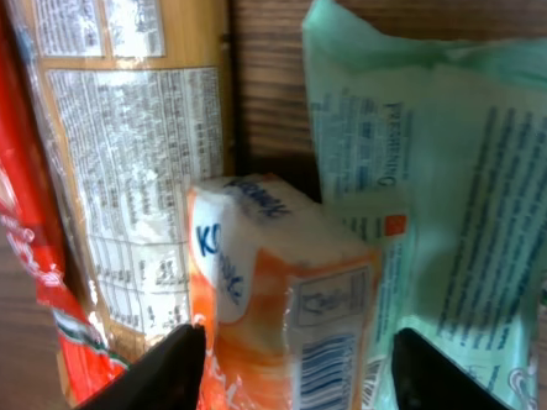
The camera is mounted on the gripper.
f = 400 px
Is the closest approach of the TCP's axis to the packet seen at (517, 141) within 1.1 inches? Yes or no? no
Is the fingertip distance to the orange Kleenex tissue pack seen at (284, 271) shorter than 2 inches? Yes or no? yes
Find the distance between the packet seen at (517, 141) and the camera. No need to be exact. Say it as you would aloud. three inches
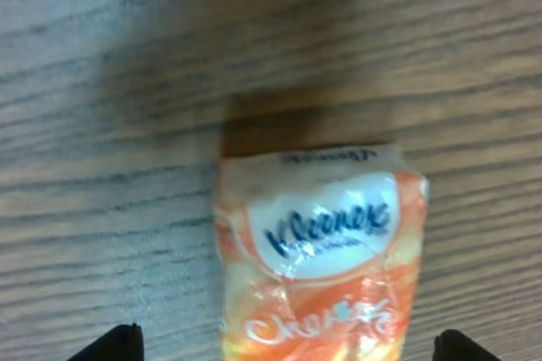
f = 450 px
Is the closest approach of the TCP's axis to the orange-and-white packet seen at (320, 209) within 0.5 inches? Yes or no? no
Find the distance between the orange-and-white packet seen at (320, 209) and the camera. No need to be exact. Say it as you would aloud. four inches
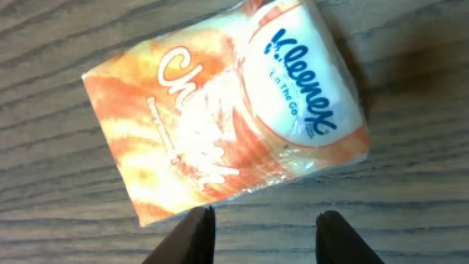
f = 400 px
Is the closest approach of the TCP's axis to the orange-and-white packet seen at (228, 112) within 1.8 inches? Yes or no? yes
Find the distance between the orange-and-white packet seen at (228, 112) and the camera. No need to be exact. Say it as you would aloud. four inches
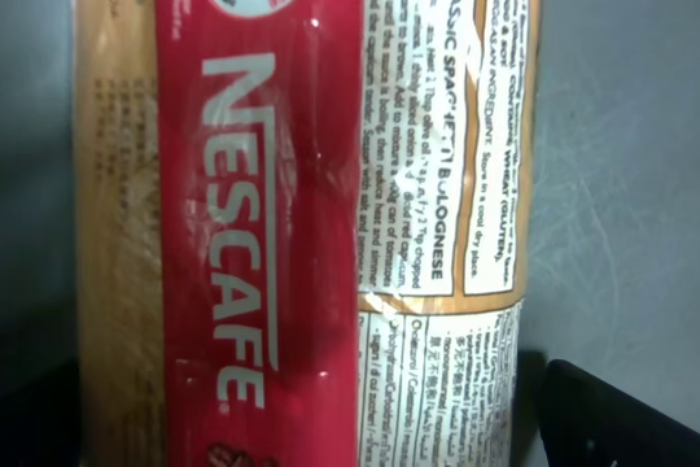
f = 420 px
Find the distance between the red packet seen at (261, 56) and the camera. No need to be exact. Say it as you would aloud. two inches
